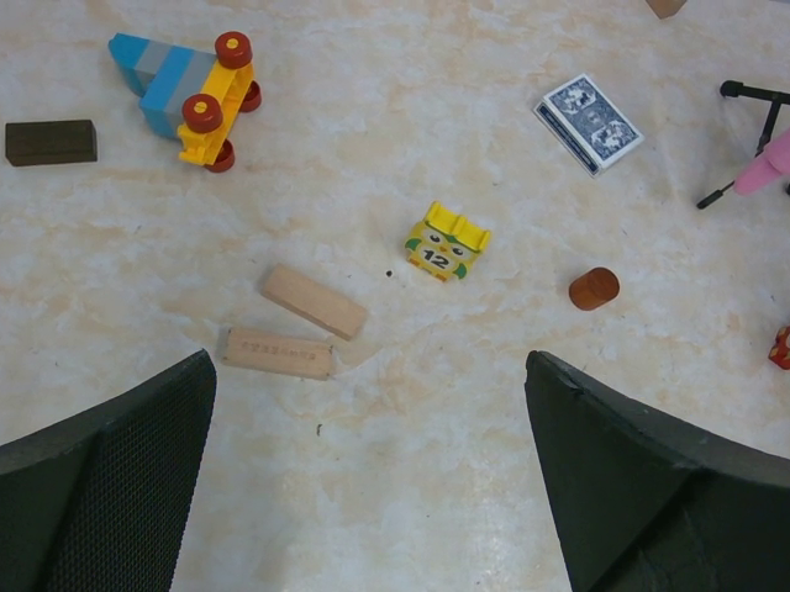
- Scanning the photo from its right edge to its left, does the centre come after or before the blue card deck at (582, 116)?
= after
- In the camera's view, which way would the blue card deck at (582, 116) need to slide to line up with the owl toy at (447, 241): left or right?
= left
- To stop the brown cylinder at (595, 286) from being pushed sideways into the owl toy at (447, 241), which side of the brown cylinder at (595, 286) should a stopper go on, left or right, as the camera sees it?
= left
